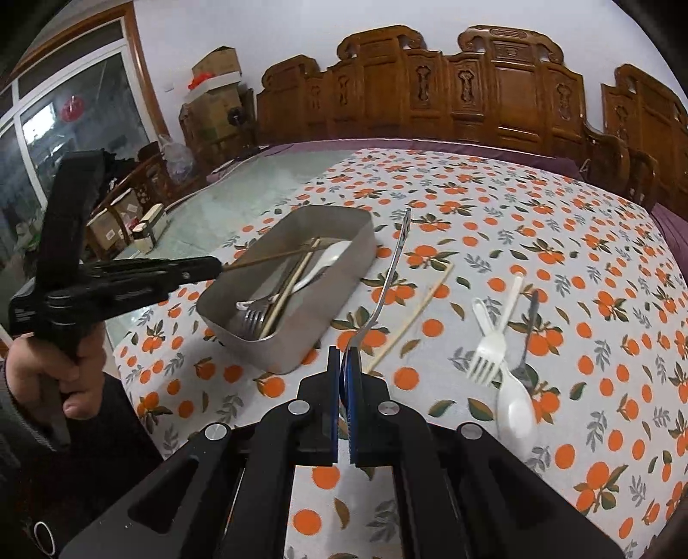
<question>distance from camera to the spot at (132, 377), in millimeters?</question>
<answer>Looks like 257 mm.</answer>
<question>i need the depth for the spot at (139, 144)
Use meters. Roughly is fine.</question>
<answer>Estimated at 1.51 m.</answer>
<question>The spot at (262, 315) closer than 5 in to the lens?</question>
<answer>nope</answer>
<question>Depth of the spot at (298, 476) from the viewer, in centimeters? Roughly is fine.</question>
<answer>16 cm or so.</answer>
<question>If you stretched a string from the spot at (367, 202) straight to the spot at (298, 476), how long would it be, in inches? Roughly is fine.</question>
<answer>About 16 in apart.</answer>
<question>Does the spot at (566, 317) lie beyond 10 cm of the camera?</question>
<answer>yep</answer>
